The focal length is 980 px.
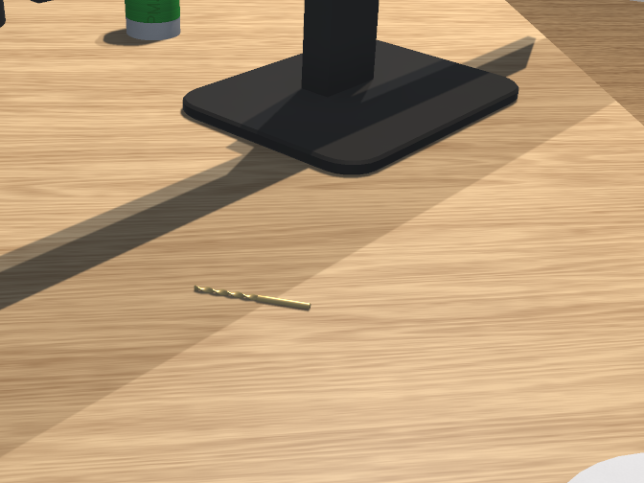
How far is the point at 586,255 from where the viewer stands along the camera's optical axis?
0.542m

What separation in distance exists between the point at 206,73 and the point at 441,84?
0.184 m

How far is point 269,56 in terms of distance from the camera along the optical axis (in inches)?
32.02

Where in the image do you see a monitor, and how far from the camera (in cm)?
[349,95], 71.4 cm

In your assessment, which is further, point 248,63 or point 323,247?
point 248,63

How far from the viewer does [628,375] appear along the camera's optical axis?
1.464 ft

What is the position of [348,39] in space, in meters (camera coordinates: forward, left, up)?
(0.704, -0.019, 0.145)

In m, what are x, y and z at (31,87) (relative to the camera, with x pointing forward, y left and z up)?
(0.727, 0.216, 0.114)

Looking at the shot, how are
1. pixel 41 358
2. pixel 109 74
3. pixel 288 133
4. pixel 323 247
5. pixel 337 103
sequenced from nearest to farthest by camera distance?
pixel 41 358 < pixel 323 247 < pixel 288 133 < pixel 337 103 < pixel 109 74

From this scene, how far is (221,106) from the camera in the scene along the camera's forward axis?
68.3 cm

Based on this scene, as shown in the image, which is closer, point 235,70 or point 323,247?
point 323,247

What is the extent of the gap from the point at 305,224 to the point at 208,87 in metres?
0.201

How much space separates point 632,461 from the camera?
1.179ft

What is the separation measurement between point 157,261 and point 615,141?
348 millimetres

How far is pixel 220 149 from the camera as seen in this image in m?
0.644

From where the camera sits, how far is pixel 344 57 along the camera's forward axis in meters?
0.708

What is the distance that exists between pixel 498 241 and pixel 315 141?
15.0 centimetres

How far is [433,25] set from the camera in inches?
35.84
